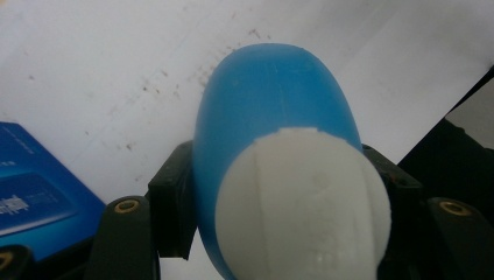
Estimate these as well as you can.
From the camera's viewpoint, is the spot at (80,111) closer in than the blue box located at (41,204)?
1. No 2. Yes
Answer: 1
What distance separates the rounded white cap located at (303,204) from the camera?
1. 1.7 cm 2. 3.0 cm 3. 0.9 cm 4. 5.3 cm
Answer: 4
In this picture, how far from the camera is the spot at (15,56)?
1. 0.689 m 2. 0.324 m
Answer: 2
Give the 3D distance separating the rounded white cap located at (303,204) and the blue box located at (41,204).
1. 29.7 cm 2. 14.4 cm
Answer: 1
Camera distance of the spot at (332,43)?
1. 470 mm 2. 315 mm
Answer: 2
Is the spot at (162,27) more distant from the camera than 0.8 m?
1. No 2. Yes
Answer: 1
